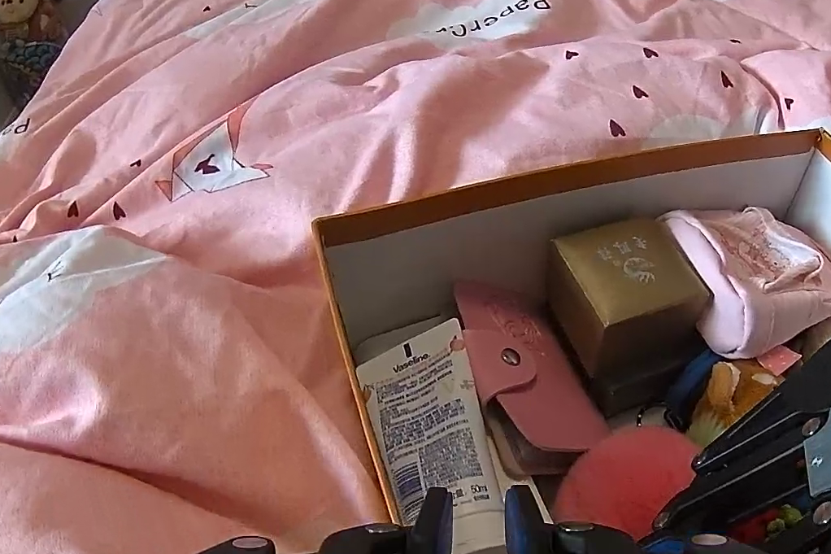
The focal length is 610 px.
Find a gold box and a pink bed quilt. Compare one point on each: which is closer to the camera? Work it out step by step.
Gold box: at (625, 296), depth ≈ 27.1 cm
Pink bed quilt: at (119, 388), depth ≈ 24.1 cm
Comparison: 24.1 < 27.1
Answer: pink bed quilt
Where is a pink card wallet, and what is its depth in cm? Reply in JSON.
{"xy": [521, 369], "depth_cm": 28.2}
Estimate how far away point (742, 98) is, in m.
0.404
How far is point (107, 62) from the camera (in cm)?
53.4
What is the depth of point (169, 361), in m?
0.259
